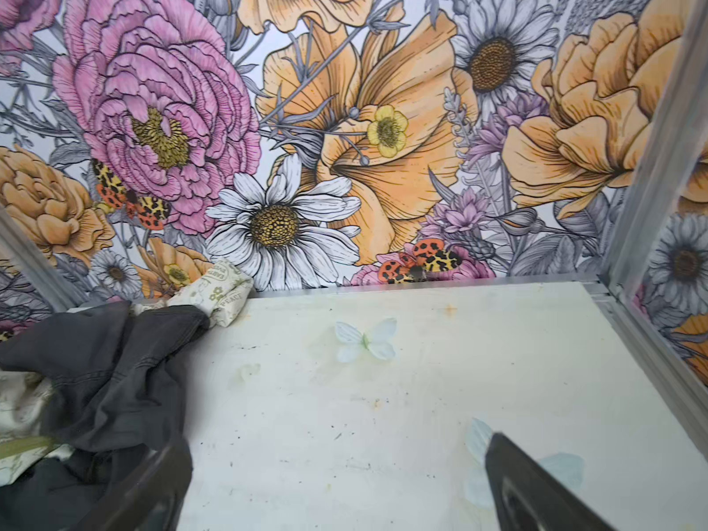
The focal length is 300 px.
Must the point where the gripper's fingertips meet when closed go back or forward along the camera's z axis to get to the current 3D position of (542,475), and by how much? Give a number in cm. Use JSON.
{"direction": "back", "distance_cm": 1.9}

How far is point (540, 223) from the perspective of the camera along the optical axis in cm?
49.7

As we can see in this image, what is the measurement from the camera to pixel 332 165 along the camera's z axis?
0.484 m

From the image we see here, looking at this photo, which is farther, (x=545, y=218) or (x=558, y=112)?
(x=545, y=218)

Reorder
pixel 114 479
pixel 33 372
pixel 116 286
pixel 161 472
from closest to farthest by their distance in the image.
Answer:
pixel 161 472 < pixel 114 479 < pixel 33 372 < pixel 116 286

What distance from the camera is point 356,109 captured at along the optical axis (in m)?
0.438

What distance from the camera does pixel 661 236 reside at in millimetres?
442

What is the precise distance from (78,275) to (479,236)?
92.8 cm

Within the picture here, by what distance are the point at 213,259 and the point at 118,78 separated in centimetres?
31.7

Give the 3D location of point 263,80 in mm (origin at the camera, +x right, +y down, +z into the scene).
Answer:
(-132, -247, 433)

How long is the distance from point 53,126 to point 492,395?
0.809 m

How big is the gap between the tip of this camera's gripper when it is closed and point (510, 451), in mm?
51

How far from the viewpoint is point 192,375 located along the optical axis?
0.467m

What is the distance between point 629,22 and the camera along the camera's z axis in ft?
1.189

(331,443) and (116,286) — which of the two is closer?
(331,443)

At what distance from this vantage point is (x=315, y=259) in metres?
0.587

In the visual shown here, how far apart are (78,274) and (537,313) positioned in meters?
0.995

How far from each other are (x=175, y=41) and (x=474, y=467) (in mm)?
629

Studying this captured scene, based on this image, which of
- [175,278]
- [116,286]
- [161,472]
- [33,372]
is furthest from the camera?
[116,286]

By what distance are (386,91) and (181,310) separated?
0.465 meters

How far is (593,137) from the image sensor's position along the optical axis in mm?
425

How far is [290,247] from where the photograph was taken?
57.9cm

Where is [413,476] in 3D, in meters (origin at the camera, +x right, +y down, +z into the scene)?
(0.062, 0.209, 0.307)

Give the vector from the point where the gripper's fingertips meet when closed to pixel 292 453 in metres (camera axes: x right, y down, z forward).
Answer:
(-0.068, 0.157, 0.252)

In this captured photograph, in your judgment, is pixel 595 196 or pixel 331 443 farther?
pixel 595 196

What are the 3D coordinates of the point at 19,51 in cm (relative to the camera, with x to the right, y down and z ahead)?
(-52.1, -31.2, 45.0)

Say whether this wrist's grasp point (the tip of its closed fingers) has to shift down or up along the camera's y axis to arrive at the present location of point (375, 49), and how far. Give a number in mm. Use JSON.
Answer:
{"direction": "up", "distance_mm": 315}
